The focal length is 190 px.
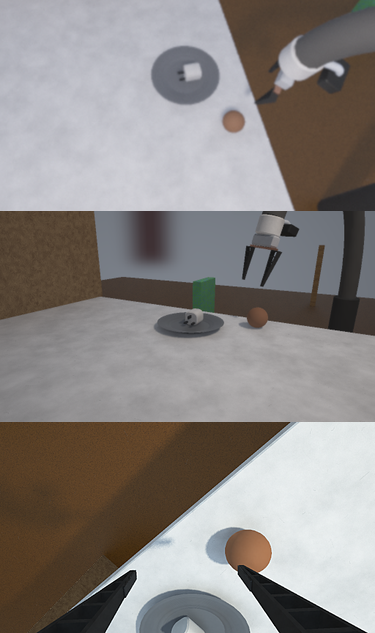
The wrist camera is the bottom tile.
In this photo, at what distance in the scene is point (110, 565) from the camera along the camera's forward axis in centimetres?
103.9

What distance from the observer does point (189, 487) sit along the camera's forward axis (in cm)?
89.4

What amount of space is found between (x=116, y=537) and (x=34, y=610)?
81.1cm

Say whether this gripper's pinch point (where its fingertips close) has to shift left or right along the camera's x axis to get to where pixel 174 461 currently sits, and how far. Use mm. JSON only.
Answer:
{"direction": "left", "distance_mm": 59}

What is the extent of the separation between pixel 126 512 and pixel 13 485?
1.866 ft

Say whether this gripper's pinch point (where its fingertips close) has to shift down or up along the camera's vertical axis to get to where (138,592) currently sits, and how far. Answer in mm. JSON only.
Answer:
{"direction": "down", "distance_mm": 69}

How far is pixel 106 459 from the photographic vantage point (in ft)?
2.86

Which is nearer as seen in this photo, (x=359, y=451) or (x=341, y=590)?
(x=359, y=451)

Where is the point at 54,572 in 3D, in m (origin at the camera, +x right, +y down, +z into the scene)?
(-0.781, 0.267, 1.117)

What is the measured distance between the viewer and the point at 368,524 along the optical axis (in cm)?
25.0

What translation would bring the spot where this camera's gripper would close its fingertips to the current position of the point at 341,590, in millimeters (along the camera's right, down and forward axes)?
(233, 57, 129)

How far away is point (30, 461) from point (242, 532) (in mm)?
1090

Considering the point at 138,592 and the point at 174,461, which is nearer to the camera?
the point at 138,592

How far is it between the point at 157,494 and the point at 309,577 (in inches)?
29.50

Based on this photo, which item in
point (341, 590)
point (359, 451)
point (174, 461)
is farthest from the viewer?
point (174, 461)

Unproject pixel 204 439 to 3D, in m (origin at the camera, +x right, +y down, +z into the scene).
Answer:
(0.074, -0.380, 0.818)

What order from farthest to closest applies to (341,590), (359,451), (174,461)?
(174,461) > (341,590) > (359,451)

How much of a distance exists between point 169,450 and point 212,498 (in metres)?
0.68

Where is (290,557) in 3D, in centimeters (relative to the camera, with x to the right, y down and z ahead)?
(14.9, 4.3, 27.3)

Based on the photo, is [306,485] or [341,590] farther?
[341,590]

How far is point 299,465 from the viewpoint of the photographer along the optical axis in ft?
0.75

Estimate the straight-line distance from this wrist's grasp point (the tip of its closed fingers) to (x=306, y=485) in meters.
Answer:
0.19

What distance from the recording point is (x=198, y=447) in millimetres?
831

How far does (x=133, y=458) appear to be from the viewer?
0.86 meters

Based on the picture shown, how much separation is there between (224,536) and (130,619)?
22.4 cm

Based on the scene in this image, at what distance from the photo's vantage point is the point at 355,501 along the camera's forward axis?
240 mm

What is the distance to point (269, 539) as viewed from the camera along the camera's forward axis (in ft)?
0.87
